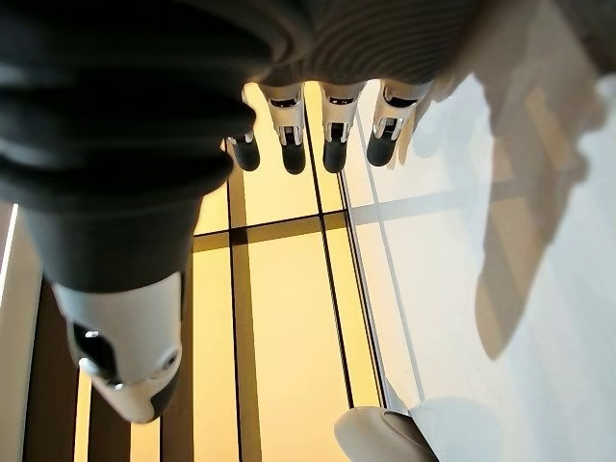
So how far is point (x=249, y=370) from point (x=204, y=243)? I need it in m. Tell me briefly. Looks like 0.342m.
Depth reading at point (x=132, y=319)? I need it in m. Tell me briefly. That's 0.069m.
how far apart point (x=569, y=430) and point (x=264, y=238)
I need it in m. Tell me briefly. About 0.739m apart.
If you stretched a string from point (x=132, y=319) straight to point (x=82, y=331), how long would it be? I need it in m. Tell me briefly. Around 0.012m, point to point.
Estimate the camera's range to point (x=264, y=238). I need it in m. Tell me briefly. Close to 0.791m.
